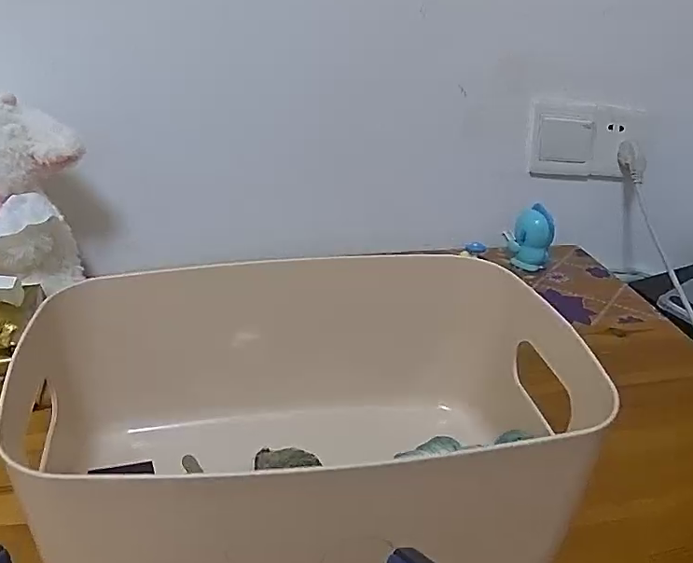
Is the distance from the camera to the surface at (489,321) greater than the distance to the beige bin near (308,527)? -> Yes.
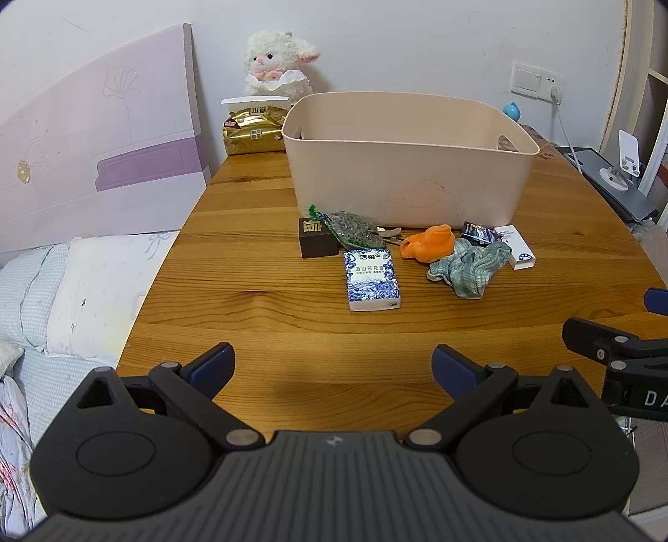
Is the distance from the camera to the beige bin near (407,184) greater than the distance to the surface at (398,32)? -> No.
